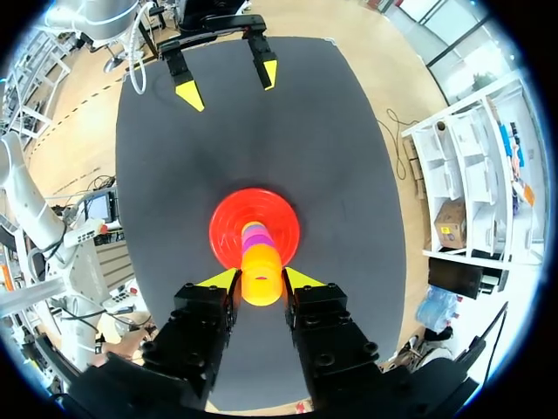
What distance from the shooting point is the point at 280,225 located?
1.095ft

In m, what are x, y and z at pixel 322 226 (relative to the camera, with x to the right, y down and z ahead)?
(0.111, 0.046, 0.366)

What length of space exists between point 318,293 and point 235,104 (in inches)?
15.30

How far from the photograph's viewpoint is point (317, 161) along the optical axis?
1.211ft

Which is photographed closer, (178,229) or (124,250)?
(178,229)

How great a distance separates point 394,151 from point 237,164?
1.393m

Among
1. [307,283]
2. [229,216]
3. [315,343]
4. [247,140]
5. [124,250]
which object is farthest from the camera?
[124,250]

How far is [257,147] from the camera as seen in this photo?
359 mm

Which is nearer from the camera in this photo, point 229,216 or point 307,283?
point 307,283

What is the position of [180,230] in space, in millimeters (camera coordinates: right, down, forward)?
(-176, 52, 339)

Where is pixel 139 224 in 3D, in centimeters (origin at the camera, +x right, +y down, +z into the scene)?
(-27.8, 4.5, 32.9)

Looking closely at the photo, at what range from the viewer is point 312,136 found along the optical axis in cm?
36.9

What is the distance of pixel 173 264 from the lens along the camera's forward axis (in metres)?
0.334

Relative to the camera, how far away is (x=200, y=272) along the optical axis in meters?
0.339

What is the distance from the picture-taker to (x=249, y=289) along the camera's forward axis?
118mm

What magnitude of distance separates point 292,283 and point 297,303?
2.2 cm

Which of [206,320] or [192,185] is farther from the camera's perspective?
[192,185]

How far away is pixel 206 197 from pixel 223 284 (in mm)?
266

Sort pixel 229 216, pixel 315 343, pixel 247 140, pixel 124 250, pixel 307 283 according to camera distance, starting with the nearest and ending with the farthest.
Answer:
1. pixel 315 343
2. pixel 307 283
3. pixel 229 216
4. pixel 247 140
5. pixel 124 250

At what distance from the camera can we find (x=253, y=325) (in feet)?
1.127

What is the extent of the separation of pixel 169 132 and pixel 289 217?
314mm

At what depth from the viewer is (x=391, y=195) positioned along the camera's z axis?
38.4cm

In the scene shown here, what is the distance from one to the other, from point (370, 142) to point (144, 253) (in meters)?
0.585
